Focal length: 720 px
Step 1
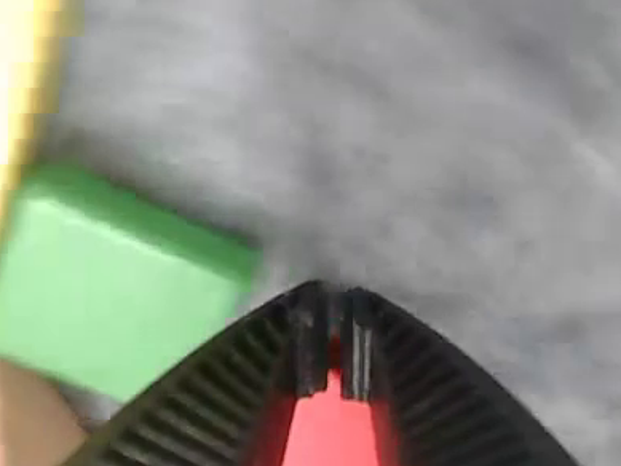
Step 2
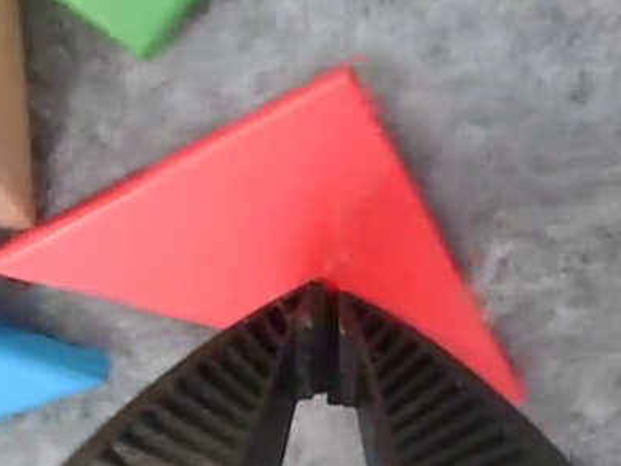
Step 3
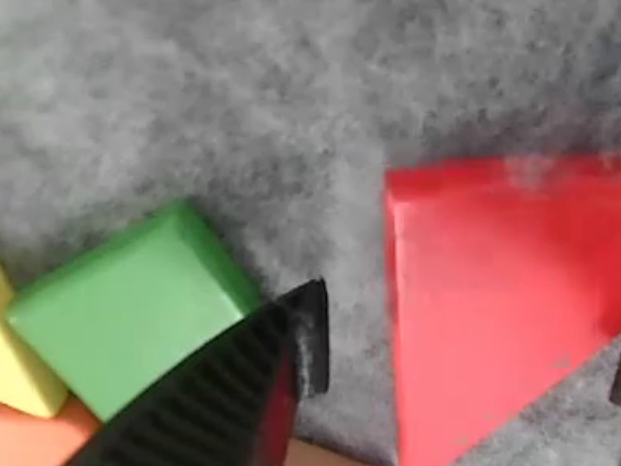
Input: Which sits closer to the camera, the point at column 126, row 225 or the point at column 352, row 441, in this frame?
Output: The point at column 126, row 225 is nearer the lens.
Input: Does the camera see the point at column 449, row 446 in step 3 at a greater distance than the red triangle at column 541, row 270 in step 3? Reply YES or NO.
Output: YES
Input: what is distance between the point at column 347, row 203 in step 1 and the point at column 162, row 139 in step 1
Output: It comes to 3 cm.
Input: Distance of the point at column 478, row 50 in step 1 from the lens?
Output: That's 9 cm.
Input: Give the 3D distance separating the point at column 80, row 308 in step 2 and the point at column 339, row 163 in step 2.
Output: Straight line: 5 cm.
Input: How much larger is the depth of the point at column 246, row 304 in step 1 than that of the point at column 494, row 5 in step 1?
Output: 3 cm behind.
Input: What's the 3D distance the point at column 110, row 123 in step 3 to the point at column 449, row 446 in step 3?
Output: Around 8 cm, point to point.
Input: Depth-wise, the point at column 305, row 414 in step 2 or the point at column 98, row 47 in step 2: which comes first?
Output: The point at column 98, row 47 in step 2 is nearer.
